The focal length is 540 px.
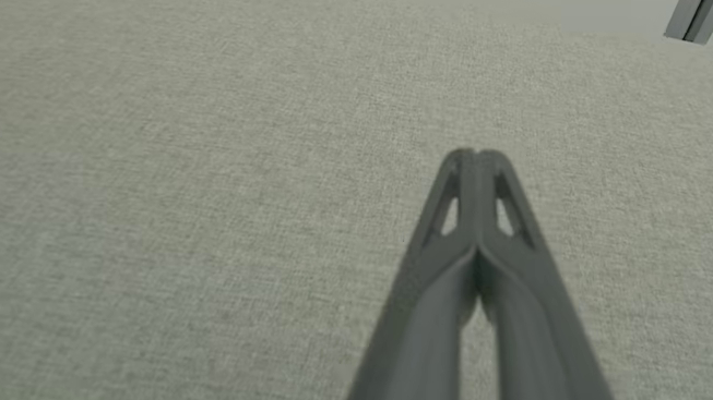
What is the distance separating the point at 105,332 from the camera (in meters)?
0.187

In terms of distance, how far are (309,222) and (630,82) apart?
8.89 inches

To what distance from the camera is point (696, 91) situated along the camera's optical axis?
0.307 metres

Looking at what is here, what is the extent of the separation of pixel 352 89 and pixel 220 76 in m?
0.065

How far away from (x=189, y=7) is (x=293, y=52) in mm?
84

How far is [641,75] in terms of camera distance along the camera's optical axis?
317 millimetres

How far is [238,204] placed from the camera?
22.3cm

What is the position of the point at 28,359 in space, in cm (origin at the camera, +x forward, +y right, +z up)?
(18.2, -9.1, -4.4)

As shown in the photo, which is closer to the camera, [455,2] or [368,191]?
[368,191]

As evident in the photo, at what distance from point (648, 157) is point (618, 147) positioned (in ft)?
0.053

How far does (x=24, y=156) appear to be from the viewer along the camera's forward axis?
24.1 centimetres

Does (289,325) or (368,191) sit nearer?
(289,325)

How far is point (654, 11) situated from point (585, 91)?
0.460 meters

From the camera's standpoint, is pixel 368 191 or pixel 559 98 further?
pixel 559 98

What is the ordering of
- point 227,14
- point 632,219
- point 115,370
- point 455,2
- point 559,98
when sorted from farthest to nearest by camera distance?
1. point 455,2
2. point 227,14
3. point 559,98
4. point 632,219
5. point 115,370

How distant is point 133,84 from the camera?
0.916 feet

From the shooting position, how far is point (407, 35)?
33.6 centimetres

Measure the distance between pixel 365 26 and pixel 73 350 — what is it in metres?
0.236

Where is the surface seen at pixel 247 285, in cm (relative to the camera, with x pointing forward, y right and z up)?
(19.7, -3.5, -2.7)

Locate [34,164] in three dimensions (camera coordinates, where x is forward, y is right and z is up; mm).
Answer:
(238, -122, 15)

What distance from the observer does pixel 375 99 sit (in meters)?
0.276

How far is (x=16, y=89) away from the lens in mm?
276

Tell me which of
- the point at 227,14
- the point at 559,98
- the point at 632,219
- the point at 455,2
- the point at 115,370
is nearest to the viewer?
the point at 115,370
